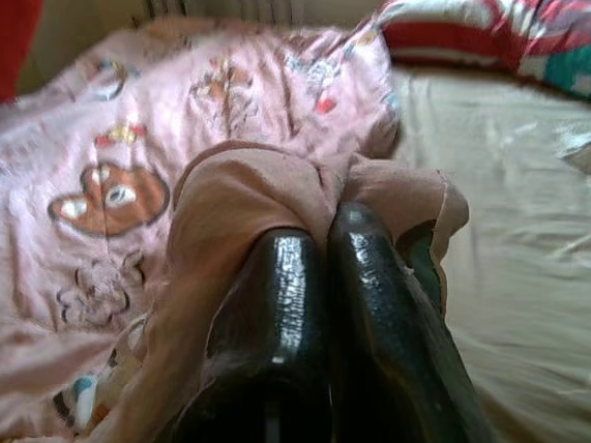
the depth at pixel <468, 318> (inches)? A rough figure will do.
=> roughly 19 inches
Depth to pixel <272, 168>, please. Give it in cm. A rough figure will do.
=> roughly 10 centimetres
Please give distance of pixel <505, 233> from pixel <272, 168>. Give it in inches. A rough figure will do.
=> roughly 24 inches
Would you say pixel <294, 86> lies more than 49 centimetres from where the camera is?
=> yes
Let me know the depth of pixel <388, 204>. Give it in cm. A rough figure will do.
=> roughly 11 centimetres
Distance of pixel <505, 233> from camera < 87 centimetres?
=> yes
